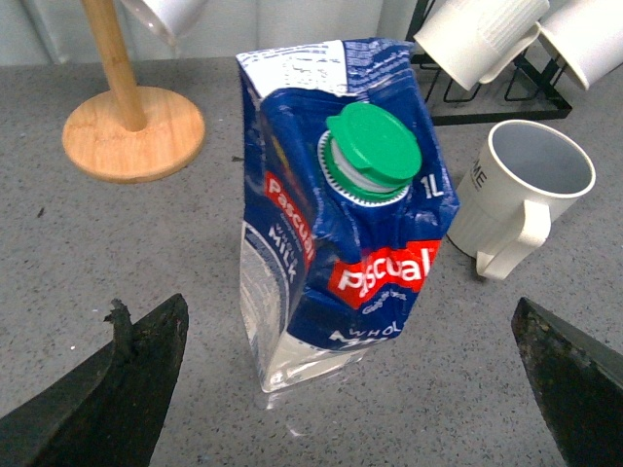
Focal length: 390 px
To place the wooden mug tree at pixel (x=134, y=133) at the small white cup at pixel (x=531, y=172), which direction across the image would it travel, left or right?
right
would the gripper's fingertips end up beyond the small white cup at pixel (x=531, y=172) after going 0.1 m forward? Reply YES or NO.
NO
